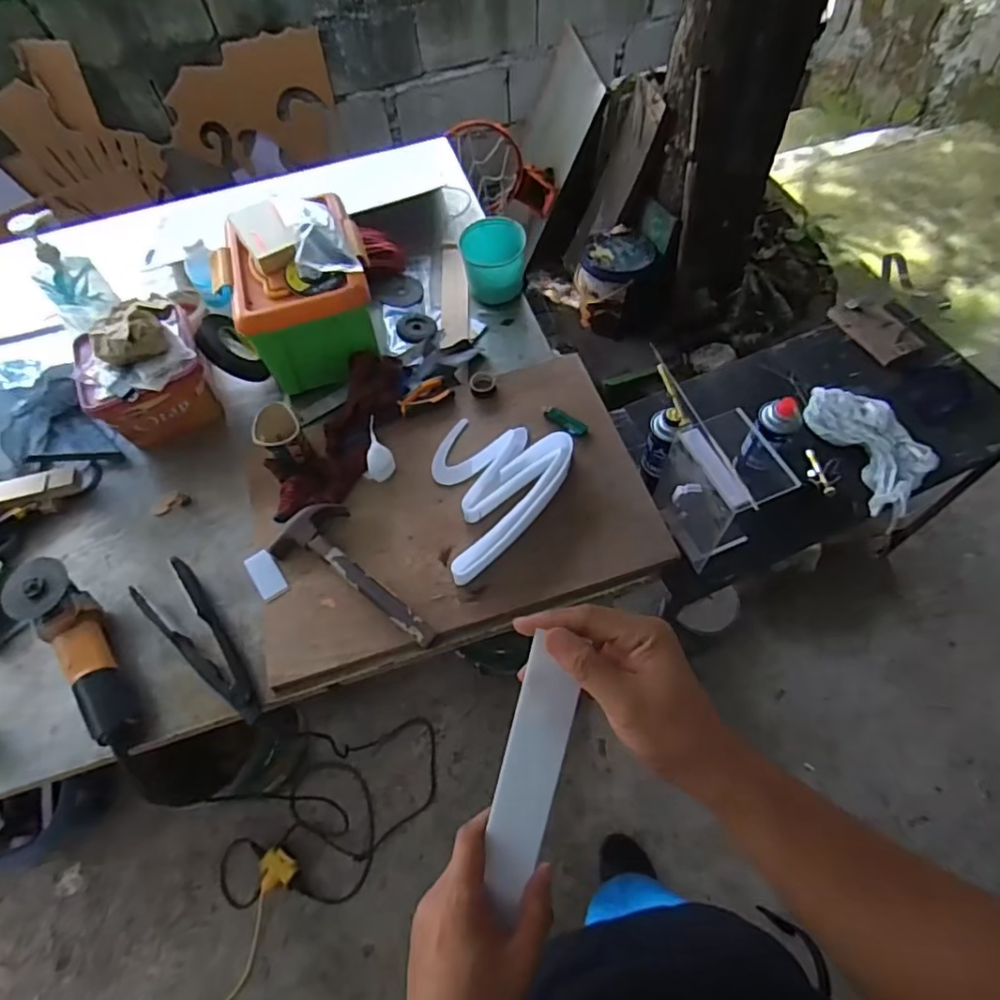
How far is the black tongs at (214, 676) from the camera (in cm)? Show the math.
Endpoints: (172, 558), (253, 723)
Real size ≈ 25.8 cm
Size in pixels = √((253 - 172)² + (723 - 558)²) = 184 px
Focal length ≈ 590 px
Depth = focal length × real size / size in pixels = 590 × 25.8 / 184 = 82.7 cm
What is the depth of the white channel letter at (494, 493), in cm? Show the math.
Endpoints: (459, 422), (459, 587)
Real size ≈ 24.9 cm
Size in pixels = 587 - 422 = 165 px
Depth = focal length × real size / size in pixels = 590 × 24.9 / 165 = 89.0 cm
